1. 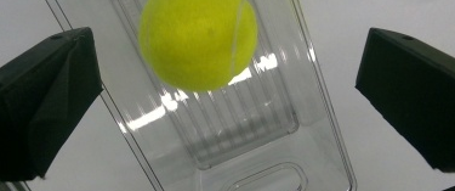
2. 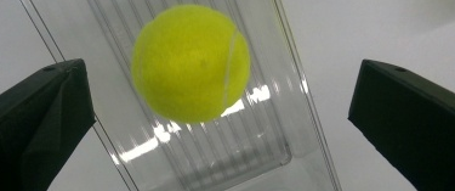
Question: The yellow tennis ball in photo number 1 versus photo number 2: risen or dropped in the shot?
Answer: risen

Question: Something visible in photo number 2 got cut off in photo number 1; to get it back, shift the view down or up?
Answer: up

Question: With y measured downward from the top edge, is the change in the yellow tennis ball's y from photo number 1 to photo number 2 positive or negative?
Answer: positive

